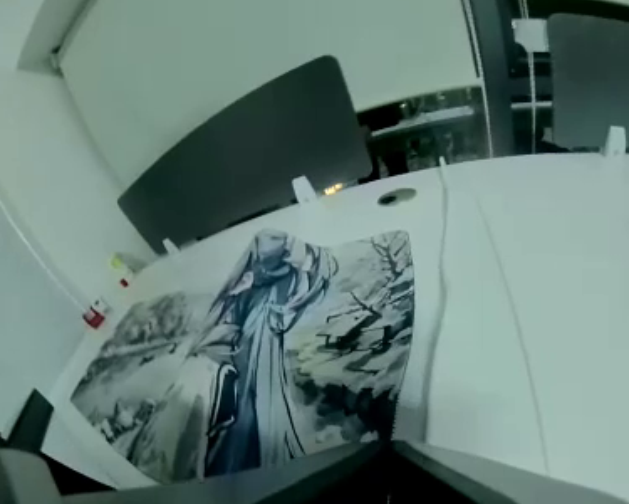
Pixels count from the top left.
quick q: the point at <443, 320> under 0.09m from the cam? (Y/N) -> N
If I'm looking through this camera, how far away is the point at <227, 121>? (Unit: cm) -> 53.7
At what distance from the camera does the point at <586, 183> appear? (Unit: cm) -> 23.6
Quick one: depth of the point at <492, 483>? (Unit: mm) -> 41
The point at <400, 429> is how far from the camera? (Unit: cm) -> 12.1
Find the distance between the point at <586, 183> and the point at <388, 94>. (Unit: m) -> 0.452
